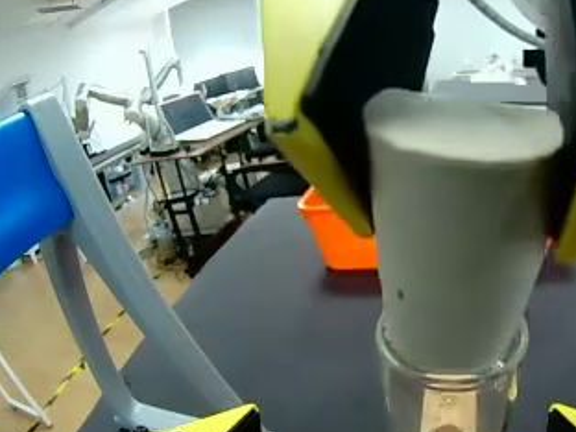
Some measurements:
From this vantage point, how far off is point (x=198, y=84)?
5792 mm
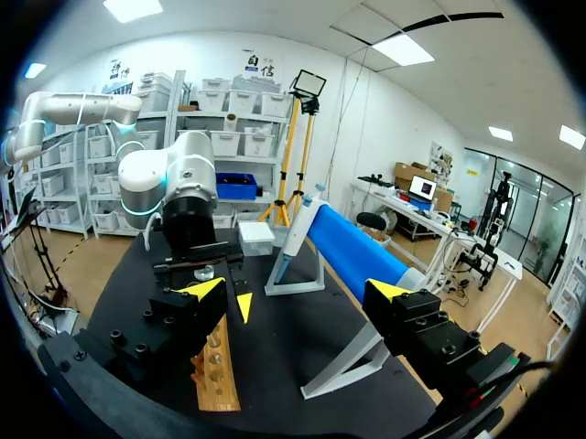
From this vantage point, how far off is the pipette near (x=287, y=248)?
362 mm
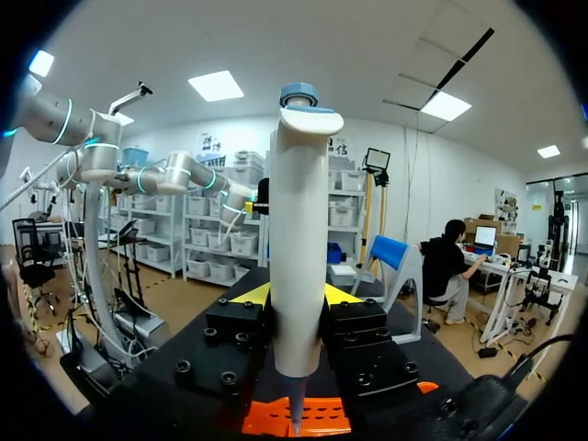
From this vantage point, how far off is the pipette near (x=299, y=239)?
89 mm
